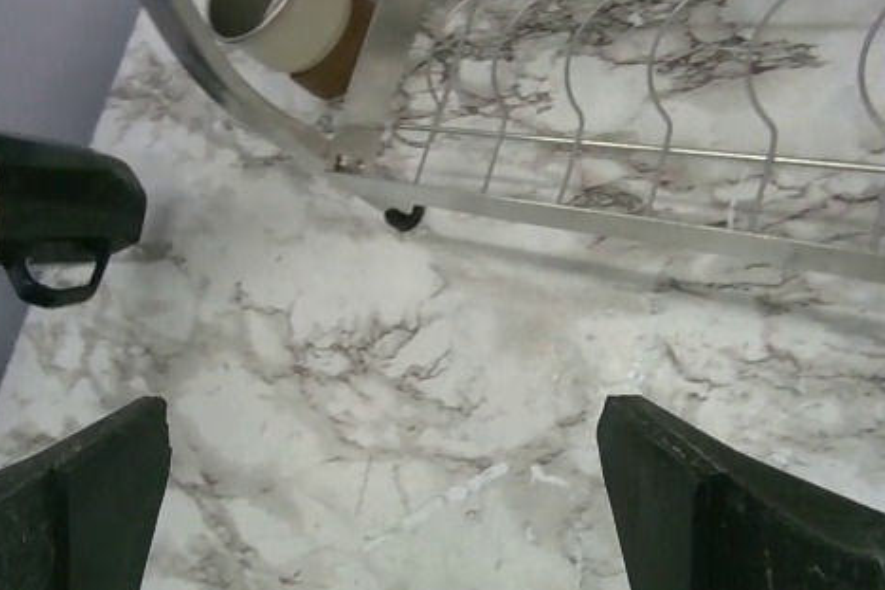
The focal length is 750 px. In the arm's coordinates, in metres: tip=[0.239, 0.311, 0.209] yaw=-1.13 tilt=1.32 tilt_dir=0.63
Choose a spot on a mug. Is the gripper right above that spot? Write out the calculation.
Mug: pixel (59, 202)
Spot straight below the gripper: (674, 506)
Offset right in the image ≈ -0.297 m
Offset up in the image ≈ 0.186 m
Image right, in the arm's axes = (cos(yaw), sin(yaw)) = (cos(-1.13), sin(-1.13)) = (0.427, -0.904)
Image up, in the arm's axes = (-sin(yaw), cos(yaw)) = (0.904, 0.427)
Move = offset right · image right + offset up · image up = -0.297 · (0.427, -0.904) + 0.186 · (0.904, 0.427) = (0.041, 0.348) m
New position = tip + move = (0.239, 0.311) + (0.041, 0.348) = (0.280, 0.659) m
Distance to move = √(0.041² + 0.348²) = 0.350 m
Lined up (within 0.02 m)? 0.350 ≥ 0.02, so no
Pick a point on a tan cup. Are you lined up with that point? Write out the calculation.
Tan cup: pixel (287, 6)
Spot straight below the gripper: (674, 506)
Offset right in the image ≈ -0.136 m
Offset up in the image ≈ 0.257 m
Image right, in the arm's axes = (cos(yaw), sin(yaw)) = (cos(-1.13), sin(-1.13)) = (0.427, -0.904)
Image up, in the arm's axes = (-sin(yaw), cos(yaw)) = (0.904, 0.427)
Move = offset right · image right + offset up · image up = -0.136 · (0.427, -0.904) + 0.257 · (0.904, 0.427) = (0.174, 0.233) m
New position = tip + move = (0.239, 0.311) + (0.174, 0.233) = (0.413, 0.544) m
Distance to move = √(0.174² + 0.233²) = 0.291 m
Lined up (within 0.02 m)? 0.291 ≥ 0.02, so no
